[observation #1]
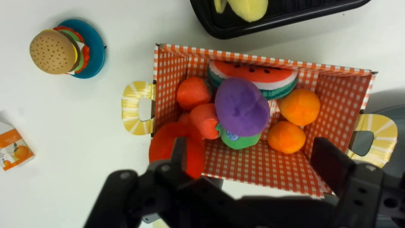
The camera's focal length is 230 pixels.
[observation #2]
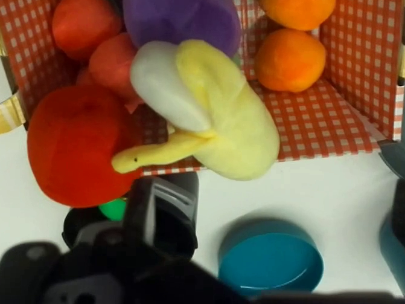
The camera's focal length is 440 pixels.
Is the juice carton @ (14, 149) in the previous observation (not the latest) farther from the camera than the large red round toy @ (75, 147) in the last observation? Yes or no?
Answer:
yes
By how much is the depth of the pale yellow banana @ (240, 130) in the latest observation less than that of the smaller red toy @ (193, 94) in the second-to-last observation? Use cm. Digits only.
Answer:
7.9
